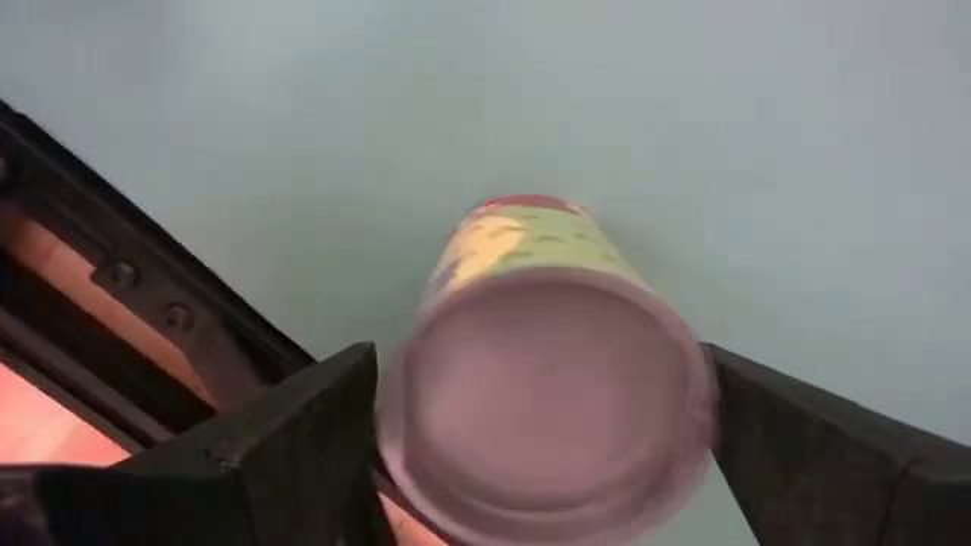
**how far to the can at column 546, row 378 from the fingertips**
roughly 1.5 cm

